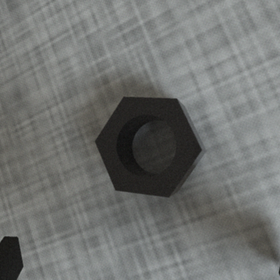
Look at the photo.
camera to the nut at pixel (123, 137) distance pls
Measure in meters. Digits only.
0.108
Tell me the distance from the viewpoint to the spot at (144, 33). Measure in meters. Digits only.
0.120
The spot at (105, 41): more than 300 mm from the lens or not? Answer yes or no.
No.
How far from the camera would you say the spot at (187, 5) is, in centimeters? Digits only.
11.6
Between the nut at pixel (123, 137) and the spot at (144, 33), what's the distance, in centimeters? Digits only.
4.4
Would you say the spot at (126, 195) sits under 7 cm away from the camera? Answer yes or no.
No.
